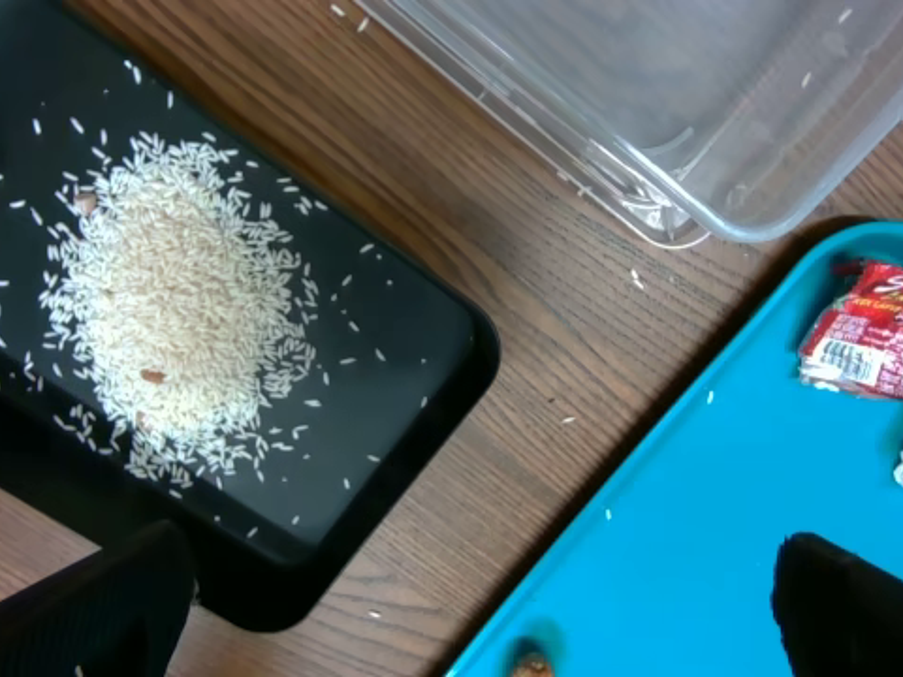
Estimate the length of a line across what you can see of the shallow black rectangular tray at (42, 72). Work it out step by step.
Real size ~ 19.1 cm
Opposite edges: (27, 501), (266, 158)
Size in the image = sqrt((266 - 27)**2 + (501 - 158)**2) = 418 px
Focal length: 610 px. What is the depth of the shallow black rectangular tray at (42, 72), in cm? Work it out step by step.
Depth = focal length * real size / size in the image = 610 * 19.1 / 418 = 27.9 cm
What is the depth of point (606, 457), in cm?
30.8
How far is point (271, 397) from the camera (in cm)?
29.2
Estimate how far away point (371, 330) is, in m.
0.286
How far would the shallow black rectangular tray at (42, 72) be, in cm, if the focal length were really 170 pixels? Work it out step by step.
Depth = focal length * real size / size in the image = 170 * 19.1 / 418 = 7.8 cm
